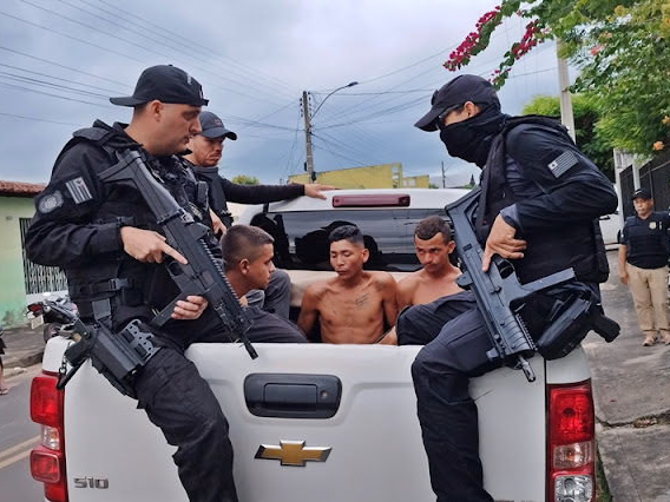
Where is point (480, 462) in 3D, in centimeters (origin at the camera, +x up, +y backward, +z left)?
(-61, -204, -42)

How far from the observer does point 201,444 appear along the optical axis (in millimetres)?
2055

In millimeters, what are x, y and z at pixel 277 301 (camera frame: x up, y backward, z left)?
(-267, -3731, 305)

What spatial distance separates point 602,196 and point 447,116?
0.66 meters

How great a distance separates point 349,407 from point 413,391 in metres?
0.19

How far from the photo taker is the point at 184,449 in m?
2.10

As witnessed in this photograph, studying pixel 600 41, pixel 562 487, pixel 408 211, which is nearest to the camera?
pixel 562 487

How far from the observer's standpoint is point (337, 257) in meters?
3.66

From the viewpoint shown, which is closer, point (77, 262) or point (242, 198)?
point (77, 262)

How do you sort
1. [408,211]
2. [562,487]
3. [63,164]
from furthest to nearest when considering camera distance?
[408,211] > [63,164] > [562,487]

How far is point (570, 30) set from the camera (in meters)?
5.67

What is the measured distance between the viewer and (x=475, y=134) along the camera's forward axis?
2.54m

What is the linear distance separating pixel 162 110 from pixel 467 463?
1.62m

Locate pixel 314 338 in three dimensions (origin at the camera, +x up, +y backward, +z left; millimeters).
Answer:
(-471, -3753, 111)

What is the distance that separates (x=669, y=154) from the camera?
1347 cm

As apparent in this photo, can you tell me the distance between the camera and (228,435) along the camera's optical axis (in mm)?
2132

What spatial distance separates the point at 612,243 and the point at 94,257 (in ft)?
81.3

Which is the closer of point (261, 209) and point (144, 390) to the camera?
point (144, 390)

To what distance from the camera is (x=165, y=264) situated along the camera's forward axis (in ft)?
7.80

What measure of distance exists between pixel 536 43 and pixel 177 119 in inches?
174

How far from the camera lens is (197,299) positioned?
90.3 inches

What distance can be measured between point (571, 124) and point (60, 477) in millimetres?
12802
